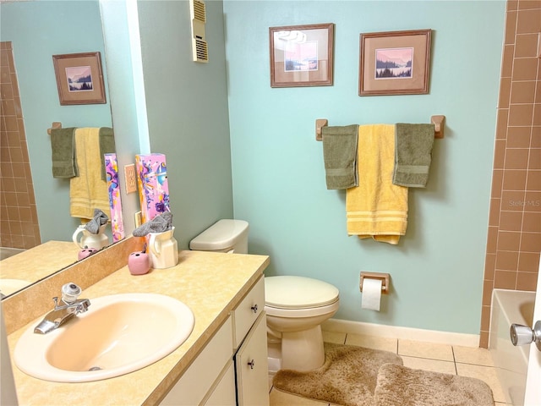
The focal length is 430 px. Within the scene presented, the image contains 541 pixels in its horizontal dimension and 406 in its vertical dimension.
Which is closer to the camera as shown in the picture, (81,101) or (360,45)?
(81,101)

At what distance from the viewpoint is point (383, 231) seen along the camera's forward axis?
7.95 ft

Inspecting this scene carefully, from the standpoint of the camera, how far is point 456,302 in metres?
2.53

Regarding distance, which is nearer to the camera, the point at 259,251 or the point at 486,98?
the point at 486,98

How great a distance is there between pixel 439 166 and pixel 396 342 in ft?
3.59

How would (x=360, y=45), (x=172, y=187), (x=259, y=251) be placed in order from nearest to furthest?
(x=172, y=187) < (x=360, y=45) < (x=259, y=251)

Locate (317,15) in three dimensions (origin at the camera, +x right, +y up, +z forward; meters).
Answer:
(0.26, 1.05, 2.40)

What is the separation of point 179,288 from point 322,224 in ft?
4.45

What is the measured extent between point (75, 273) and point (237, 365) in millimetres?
632

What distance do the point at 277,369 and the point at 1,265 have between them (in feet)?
5.29

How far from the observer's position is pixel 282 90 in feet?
8.32

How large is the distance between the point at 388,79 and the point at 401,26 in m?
0.28

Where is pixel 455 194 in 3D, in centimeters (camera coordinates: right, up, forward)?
(104, 5, 240)

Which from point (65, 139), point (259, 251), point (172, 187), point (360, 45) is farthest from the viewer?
point (259, 251)

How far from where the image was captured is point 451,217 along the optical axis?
2.43 m

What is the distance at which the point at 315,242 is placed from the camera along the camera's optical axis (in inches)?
106

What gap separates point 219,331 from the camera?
1.32 m

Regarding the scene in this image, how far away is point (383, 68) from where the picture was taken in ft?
7.66

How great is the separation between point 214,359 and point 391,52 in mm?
1832

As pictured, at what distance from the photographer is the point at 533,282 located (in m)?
2.36

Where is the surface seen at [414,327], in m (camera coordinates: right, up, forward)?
(0.88, -0.76, 2.62)

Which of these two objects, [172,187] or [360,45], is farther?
[360,45]

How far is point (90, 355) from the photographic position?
126 cm
